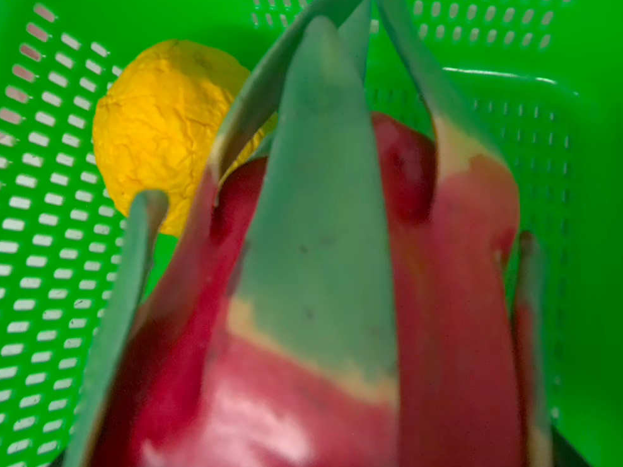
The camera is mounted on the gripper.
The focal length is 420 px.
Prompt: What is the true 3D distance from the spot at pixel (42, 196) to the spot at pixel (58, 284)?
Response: Approx. 3.4 centimeters

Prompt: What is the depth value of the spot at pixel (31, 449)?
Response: Approx. 17.2 centimeters

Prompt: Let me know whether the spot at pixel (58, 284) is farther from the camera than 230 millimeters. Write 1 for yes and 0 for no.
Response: 0

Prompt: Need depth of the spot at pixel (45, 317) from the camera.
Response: Approx. 16.9 centimeters

